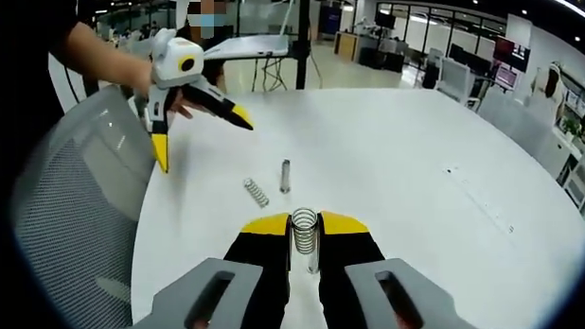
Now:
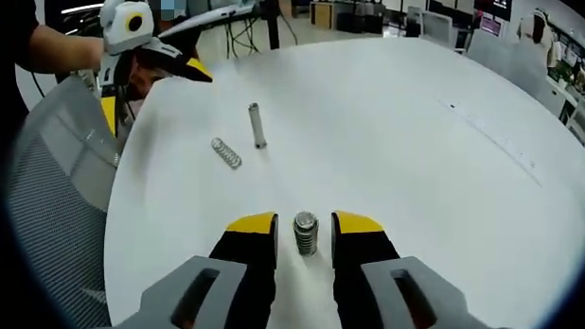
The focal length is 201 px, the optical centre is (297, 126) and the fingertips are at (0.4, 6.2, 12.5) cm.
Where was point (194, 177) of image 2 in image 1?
[227, 209]
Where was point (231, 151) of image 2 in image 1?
[260, 191]
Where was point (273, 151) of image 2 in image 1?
[295, 197]
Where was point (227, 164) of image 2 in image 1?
[256, 202]
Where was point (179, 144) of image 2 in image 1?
[213, 177]
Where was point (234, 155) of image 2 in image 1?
[262, 195]
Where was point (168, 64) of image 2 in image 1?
[213, 105]
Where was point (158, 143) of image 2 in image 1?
[192, 171]
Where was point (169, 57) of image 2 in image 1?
[216, 100]
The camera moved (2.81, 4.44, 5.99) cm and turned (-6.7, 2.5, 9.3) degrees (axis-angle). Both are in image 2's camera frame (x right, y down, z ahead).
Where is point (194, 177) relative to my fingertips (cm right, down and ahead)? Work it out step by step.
Match in image 1: (227, 209)
Lens distortion: too large to triangulate
Estimated depth ≈ 21.0 cm
Right of the camera ≈ -12.2 cm
Down from the camera ≈ 6.0 cm
From the fingertips = (right, down, depth) − fingertips = (-12.2, 6.0, 21.0) − (0.4, 6.2, 12.5) = (-12.6, -0.2, 8.5) cm
Between the fingers? no
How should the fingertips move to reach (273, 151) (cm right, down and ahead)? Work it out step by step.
Match in image 1: (295, 197)
Lens distortion: small
Without the rotation = (295, 197) rotated by (6.7, -2.5, -9.3) degrees = (296, 172)
Parallax in x = 296 − 273 = 23 px
Pixels from centre = 296 − 297 = -1 px
Depth = (focal length × move right − pixels from centre × move ahead) / parallax = (201 × 2.81 − (-1) × 5.99) / 23 = (564.81 − (-5.99)) / 23 = 570.8 / 23 = 24.8 cm
Right of the camera = (x − centre x) × depth / focal length = (273 − 297) × 24.8 / 201 = -3.0 cm
Down from the camera = (y − centre y) × depth / focal length = (151 − 126) × 24.8 / 201 = 3.1 cm
From the fingertips = (right, down, depth) − fingertips = (-3.0, 3.1, 24.8) − (0.4, 6.2, 12.5) = (-3.4, -3.1, 12.3) cm
Between the fingers? no
